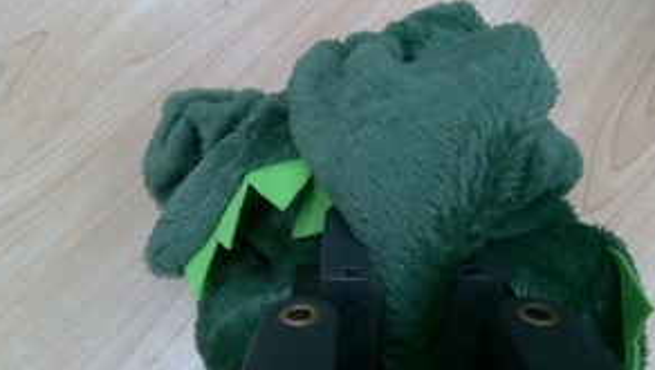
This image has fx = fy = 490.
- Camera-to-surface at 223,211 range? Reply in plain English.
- Estimated at 3.9 inches.
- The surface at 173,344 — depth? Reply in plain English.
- It's 8.0 inches away.
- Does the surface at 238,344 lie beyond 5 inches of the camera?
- No
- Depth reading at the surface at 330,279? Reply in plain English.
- Roughly 3.0 inches.
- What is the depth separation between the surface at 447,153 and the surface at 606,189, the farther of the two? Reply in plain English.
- Close to 5.9 inches.
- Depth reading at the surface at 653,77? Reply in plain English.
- Roughly 10.0 inches.
